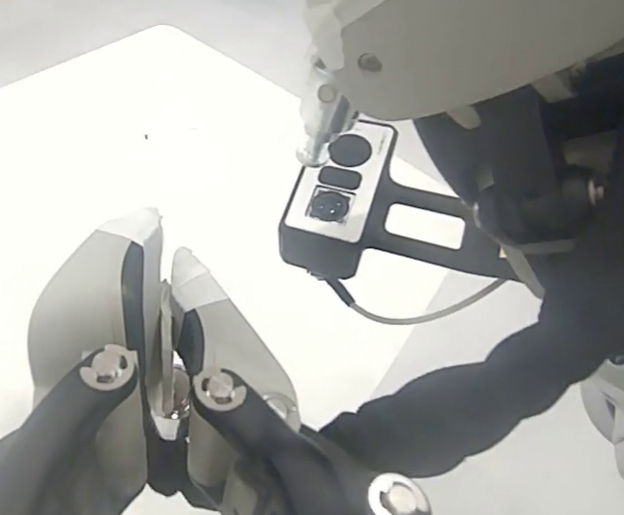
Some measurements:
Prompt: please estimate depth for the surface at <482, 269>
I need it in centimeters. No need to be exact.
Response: Maybe 22 cm.

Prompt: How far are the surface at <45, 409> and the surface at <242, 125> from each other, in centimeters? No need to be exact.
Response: My estimate is 64 cm.

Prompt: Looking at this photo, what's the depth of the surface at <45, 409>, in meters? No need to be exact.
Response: 0.07 m or so.

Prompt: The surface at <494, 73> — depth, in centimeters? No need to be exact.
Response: 10 cm.

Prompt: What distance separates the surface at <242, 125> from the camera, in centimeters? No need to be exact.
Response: Roughly 68 cm from the viewpoint.

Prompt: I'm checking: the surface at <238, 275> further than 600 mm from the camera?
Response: No

